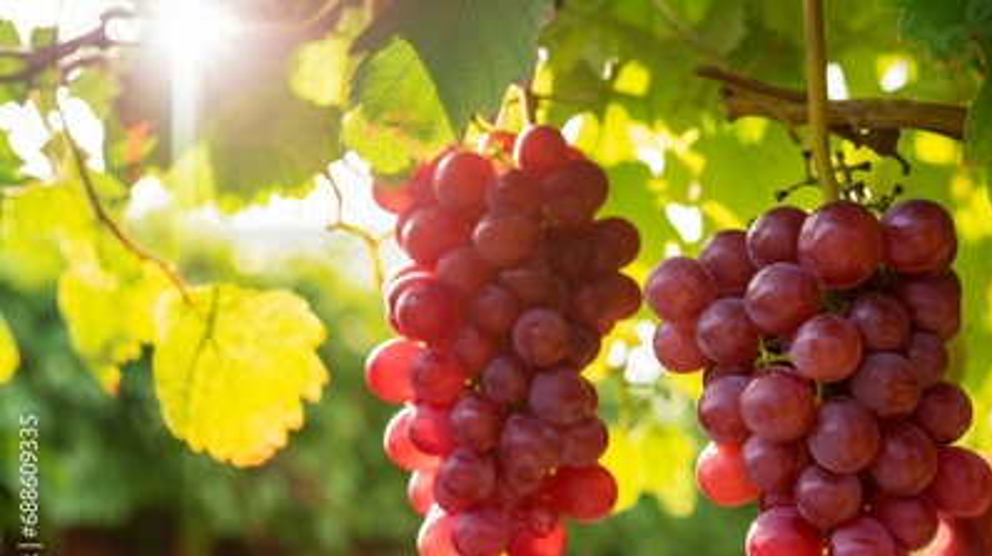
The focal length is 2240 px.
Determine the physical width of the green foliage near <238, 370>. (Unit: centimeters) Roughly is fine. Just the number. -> 7
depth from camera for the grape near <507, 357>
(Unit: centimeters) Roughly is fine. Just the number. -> 79
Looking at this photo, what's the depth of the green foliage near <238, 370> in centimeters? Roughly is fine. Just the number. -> 90
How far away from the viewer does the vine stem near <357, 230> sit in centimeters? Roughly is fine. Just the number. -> 87
